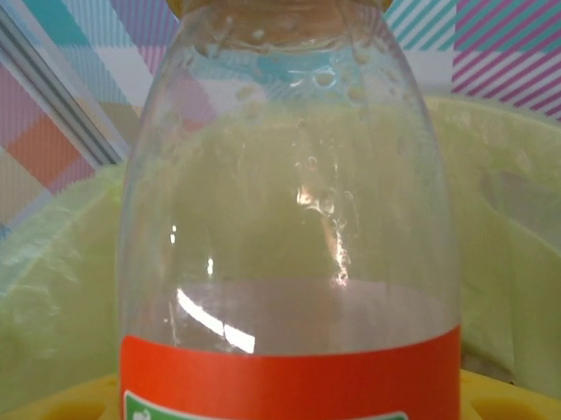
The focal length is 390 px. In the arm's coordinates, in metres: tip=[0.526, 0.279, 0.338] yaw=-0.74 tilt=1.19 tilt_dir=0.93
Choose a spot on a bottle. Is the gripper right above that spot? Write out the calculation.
Bottle: pixel (290, 244)
Going straight down, the gripper lands at: (287, 380)
Offset right in the picture ≈ 0.012 m
Offset up in the picture ≈ 0.007 m
Picture right, in the arm's axes = (cos(yaw), sin(yaw)) = (cos(-0.74), sin(-0.74)) = (0.738, -0.674)
Picture up, in the arm's axes = (-sin(yaw), cos(yaw)) = (0.674, 0.738)
Move = offset right · picture right + offset up · picture up = 0.012 · (0.738, -0.674) + 0.007 · (0.674, 0.738) = (0.014, -0.003) m
New position = tip + move = (0.526, 0.279) + (0.014, -0.003) = (0.540, 0.276) m
Length of the move = √(0.014² + (-0.003)²) = 0.014 m
Lined up (within 0.02 m)? 0.014 < 0.02, so yes
